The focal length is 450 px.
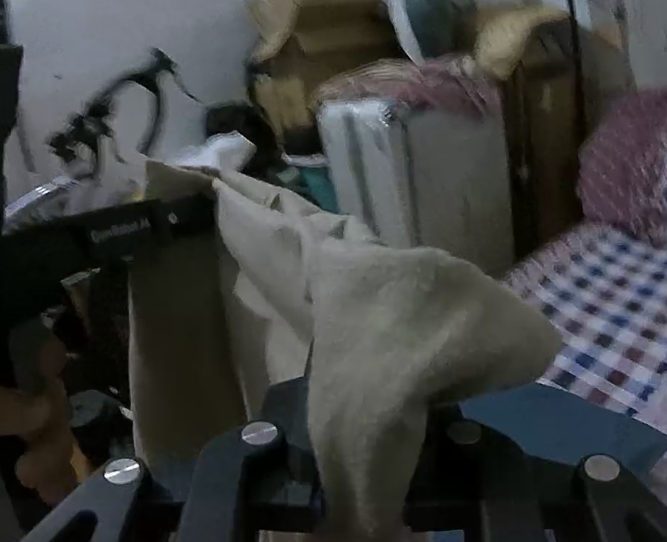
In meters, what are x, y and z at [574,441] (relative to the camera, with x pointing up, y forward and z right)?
(-0.148, 0.322, 0.198)

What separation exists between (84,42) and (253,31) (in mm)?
620

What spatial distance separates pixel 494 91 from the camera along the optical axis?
103.2 cm

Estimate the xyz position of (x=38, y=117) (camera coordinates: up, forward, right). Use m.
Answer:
(0.477, 1.199, -0.986)

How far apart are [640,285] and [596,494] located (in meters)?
0.676

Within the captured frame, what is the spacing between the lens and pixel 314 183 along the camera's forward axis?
4.404ft

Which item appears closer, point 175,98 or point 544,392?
point 544,392

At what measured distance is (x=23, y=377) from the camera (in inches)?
4.90

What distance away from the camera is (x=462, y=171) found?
104.8 cm

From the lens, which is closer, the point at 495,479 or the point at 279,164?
the point at 495,479

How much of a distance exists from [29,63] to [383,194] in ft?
4.042

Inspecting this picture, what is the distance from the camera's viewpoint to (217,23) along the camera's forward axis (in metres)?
1.402

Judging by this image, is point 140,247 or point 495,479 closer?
point 495,479

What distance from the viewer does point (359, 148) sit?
3.438ft

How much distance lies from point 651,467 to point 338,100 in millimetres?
1029

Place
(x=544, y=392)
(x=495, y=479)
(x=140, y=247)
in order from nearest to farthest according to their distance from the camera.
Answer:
(x=495, y=479)
(x=140, y=247)
(x=544, y=392)

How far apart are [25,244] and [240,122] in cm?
135.1

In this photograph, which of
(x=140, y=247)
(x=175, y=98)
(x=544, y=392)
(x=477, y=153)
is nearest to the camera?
(x=140, y=247)

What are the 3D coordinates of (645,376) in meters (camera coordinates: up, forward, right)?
(-0.135, 0.435, 0.366)

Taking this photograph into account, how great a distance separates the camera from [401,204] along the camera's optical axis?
3.306 feet

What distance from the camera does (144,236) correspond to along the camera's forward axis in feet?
0.502

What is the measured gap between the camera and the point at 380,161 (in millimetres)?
1002

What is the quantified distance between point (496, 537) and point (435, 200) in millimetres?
1018
